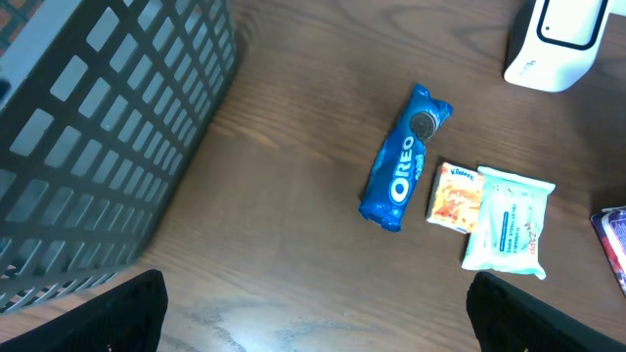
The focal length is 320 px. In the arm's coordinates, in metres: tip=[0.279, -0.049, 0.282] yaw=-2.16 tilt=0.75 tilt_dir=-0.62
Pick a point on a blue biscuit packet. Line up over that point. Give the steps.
Blue biscuit packet: at (396, 169)
Where the gripper would land: (305, 275)
Error right in the picture ≈ 0.106 m
Error up in the picture ≈ 0.122 m
Picture right, in the arm's axes = (cos(yaw), sin(yaw)) = (cos(-2.16), sin(-2.16)) = (-0.556, -0.831)
Picture up, in the arm's axes = (-sin(yaw), cos(yaw)) = (0.831, -0.556)
Move = error right × picture right + error up × picture up = 0.106 × (-0.556, -0.831) + 0.122 × (0.831, -0.556) = (0.042, -0.156) m
New position = tip + move = (0.279, -0.049) + (0.042, -0.156) = (0.321, -0.205) m
Distance to move = √(0.042² + (-0.156)²) = 0.162 m
Already lined up (within 0.02 m)? 0.162 ≥ 0.02, so no
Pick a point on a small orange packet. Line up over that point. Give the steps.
Small orange packet: at (457, 189)
Where the gripper would land: (305, 275)
Error right in the picture ≈ 0.174 m
Error up in the picture ≈ 0.098 m
Picture right, in the arm's axes = (cos(yaw), sin(yaw)) = (cos(-2.16), sin(-2.16)) = (-0.556, -0.831)
Picture up, in the arm's axes = (-sin(yaw), cos(yaw)) = (0.831, -0.556)
Move = error right × picture right + error up × picture up = 0.174 × (-0.556, -0.831) + 0.098 × (0.831, -0.556) = (-0.015, -0.199) m
New position = tip + move = (0.279, -0.049) + (-0.015, -0.199) = (0.264, -0.248) m
Distance to move = √((-0.015)² + (-0.199)²) = 0.200 m
Already lined up (within 0.02 m)? 0.200 ≥ 0.02, so no
